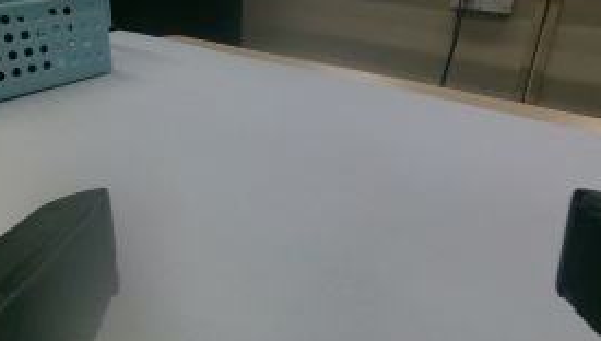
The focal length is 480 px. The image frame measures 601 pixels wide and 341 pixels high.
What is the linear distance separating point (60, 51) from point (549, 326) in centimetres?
46.0

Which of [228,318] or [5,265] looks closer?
[5,265]

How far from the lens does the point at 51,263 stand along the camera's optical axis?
6.8cm

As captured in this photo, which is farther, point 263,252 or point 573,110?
point 573,110

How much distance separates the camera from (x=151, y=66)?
0.530 metres

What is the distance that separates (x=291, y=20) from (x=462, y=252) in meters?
1.599

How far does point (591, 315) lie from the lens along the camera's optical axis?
8.6cm

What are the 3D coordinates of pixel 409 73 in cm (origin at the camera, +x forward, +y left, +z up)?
(158.0, -36.2, 32.2)

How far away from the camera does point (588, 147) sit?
1.201 feet

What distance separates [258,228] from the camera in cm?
26.5

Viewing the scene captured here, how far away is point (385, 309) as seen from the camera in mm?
212

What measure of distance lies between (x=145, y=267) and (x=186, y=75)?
0.314m

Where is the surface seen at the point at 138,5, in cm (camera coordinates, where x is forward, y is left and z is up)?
(113.0, 38.6, 39.5)

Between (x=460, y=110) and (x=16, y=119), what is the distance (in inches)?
15.13

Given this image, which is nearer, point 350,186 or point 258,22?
point 350,186

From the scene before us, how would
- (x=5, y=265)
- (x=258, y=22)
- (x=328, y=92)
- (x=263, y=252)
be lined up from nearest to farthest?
(x=5, y=265), (x=263, y=252), (x=328, y=92), (x=258, y=22)

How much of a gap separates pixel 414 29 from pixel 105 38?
1204 mm

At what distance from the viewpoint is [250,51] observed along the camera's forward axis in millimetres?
678

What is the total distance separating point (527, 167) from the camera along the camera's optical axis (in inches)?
13.23

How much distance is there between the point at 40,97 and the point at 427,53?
1.295 m

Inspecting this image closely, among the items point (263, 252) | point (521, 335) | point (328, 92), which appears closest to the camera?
point (521, 335)

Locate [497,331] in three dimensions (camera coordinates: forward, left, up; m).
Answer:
(0.202, -0.084, -0.069)

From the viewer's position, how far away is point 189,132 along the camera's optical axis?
1.240ft
